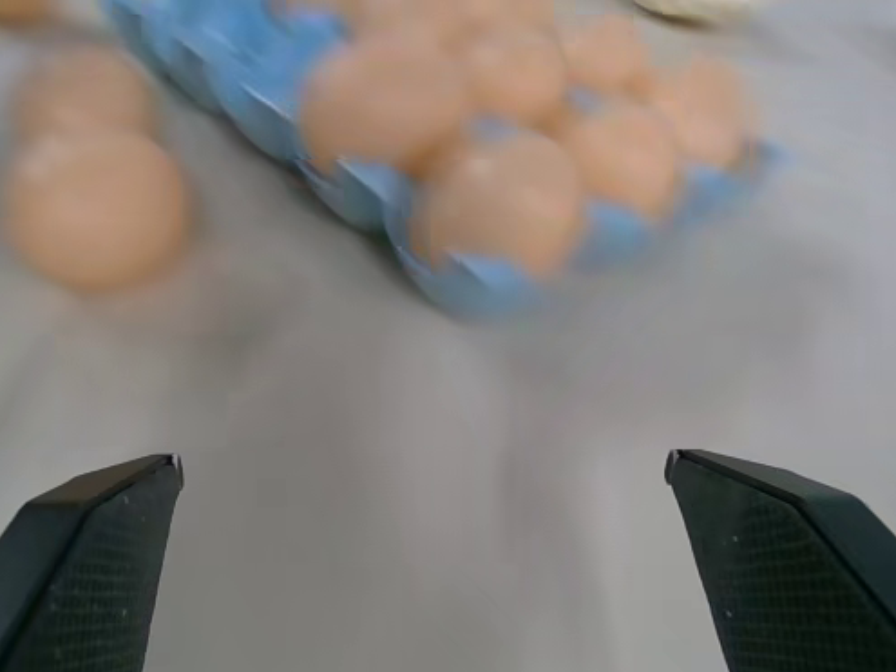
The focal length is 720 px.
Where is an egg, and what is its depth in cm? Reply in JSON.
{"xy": [98, 207], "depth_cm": 18.3}
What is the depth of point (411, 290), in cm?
21.6
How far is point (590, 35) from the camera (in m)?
0.252
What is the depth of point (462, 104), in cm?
20.8
